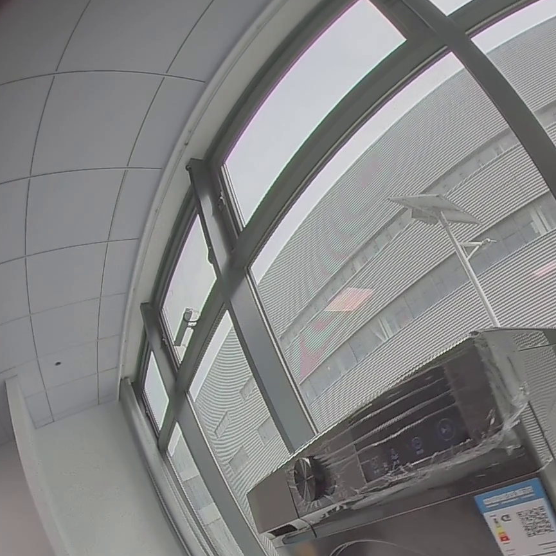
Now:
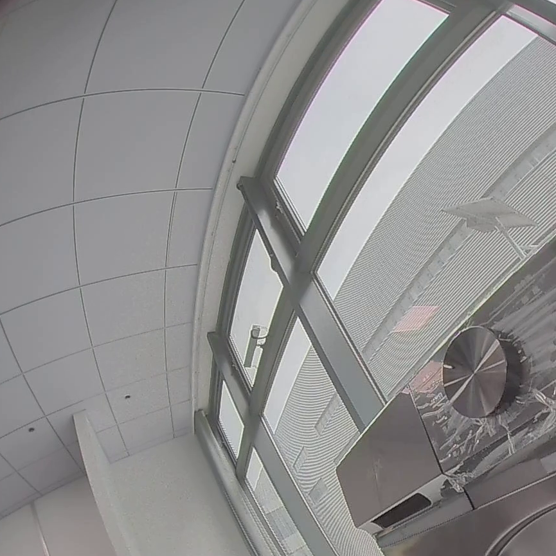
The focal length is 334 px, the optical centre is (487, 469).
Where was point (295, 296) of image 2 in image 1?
[227, 290]
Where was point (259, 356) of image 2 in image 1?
[189, 337]
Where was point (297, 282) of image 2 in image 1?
[231, 277]
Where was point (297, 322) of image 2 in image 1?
[225, 314]
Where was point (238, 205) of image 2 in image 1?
[184, 185]
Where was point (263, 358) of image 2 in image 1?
[193, 340]
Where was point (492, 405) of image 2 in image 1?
[313, 496]
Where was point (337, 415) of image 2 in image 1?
[259, 406]
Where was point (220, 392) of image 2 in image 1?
[148, 362]
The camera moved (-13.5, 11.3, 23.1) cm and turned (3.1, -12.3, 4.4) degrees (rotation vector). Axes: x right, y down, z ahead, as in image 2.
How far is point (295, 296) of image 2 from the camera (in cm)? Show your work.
In image 1: (227, 290)
Lens distortion: too large to triangulate
Depth ≈ 135.8 cm
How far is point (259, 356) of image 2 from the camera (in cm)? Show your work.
In image 1: (189, 337)
Lens distortion: too large to triangulate
Depth ≈ 201.3 cm
